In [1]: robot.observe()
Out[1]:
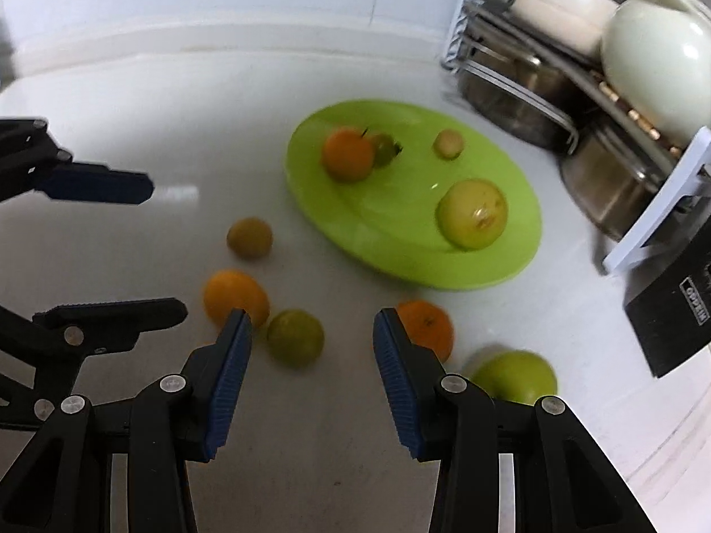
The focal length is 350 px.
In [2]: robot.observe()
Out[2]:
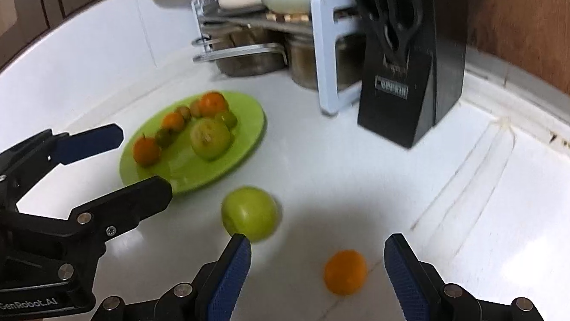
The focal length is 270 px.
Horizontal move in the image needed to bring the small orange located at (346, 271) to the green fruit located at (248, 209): left.
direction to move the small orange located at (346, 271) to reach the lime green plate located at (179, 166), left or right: left
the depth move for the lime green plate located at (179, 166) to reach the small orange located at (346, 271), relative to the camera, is closer
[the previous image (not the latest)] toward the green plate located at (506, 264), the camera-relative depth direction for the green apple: farther
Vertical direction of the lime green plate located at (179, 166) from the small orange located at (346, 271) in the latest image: up
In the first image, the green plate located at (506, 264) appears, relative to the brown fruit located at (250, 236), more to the right.
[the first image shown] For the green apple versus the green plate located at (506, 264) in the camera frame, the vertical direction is down.
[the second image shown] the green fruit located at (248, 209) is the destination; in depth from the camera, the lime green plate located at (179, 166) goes closer
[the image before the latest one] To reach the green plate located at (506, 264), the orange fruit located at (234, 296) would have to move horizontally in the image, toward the right.
